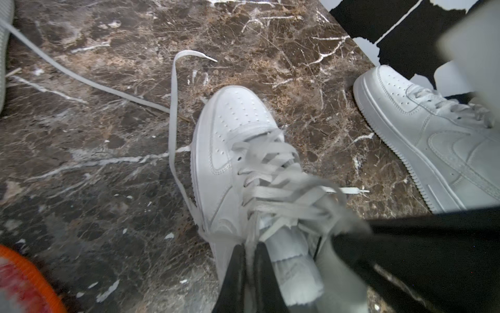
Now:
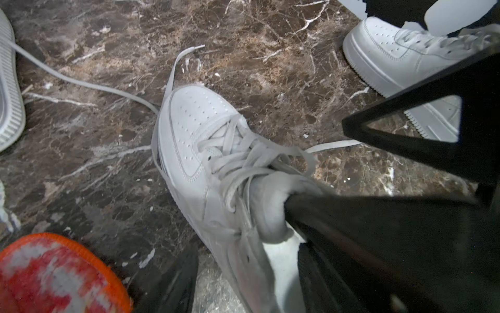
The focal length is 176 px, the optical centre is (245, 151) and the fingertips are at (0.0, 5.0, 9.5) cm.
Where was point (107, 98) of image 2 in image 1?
[101, 97]
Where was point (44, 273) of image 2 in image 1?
out of view
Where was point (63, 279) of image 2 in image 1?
[2, 306]
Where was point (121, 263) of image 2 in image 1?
[76, 293]
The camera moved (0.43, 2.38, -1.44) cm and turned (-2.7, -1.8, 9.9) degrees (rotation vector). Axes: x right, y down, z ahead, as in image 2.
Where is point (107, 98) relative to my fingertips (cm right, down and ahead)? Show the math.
In image 1: (101, 97)
Lens distortion: small
Corrected for the turn = (101, 97) rotated by (2.7, 1.8, -9.9) degrees = (101, 114)
Shift in y = 114 - 98 = 16 px
Pixels from centre = 114 - 151 = -37 px
Depth = (focal length * move down - pixels from centre * move ahead) / shift = (176 * 2.38 - (-37) * (-1.44)) / 16 = (418.88 - 53.28) / 16 = 365.6 / 16 = 22.9 cm
Right of the camera ~ -18.0 cm
Down from the camera ~ -6.5 cm
From the fingertips = (right, down, depth) - fingertips = (-18.0, -6.5, 22.9) - (0.0, 5.0, 9.5) = (-18.0, -11.5, 13.4) cm
Would closing now pinch that exact spot? no
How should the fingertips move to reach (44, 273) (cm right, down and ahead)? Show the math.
In image 1: out of view, so can't triangulate
Estimated depth ~ 14.9 cm
Right of the camera ~ -17.1 cm
Down from the camera ~ 9.7 cm
From the fingertips = (right, down, depth) - fingertips = (-17.1, 9.7, 14.9) - (0.0, 5.0, 9.5) = (-17.1, 4.7, 5.4) cm
Would closing now pinch that exact spot? no
